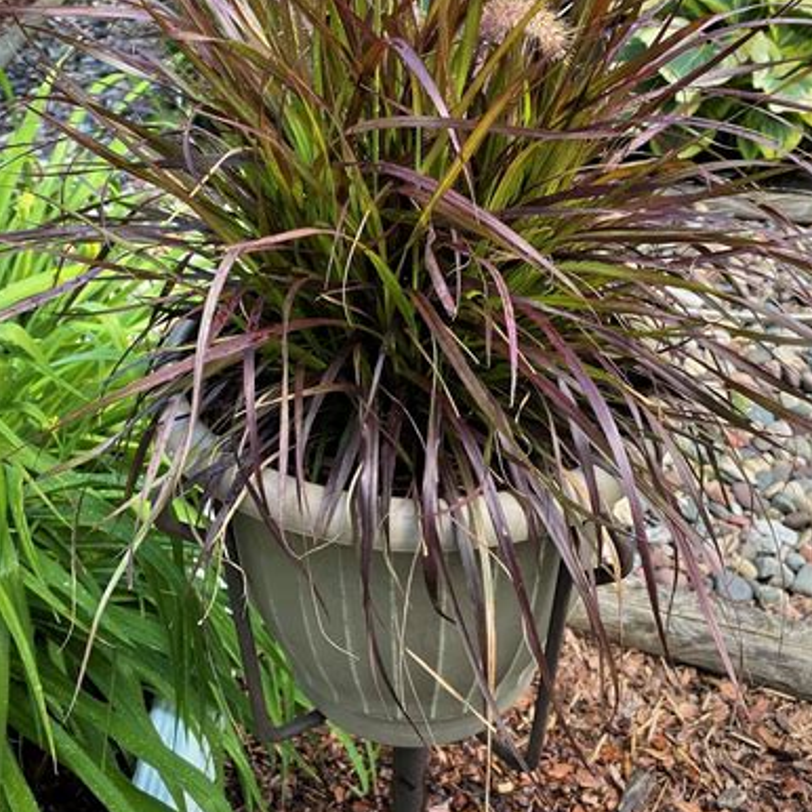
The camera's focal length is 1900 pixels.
distance from camera to the metal plant stand at (407,754): 5.9 feet
the beige plastic planter at (398,611) camera depth: 5.2 feet
less depth (the surface at (695,404) vs the surface at (737,537)): the surface at (695,404)
the pot rim at (337,522) camera range: 5.0 feet
